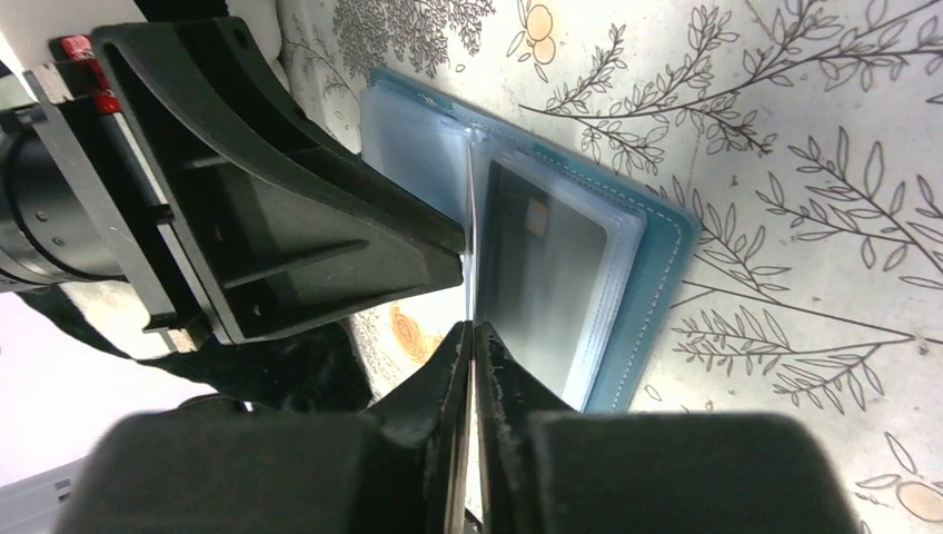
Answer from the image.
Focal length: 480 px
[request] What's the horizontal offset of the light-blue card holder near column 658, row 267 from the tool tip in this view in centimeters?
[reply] right: 5.0
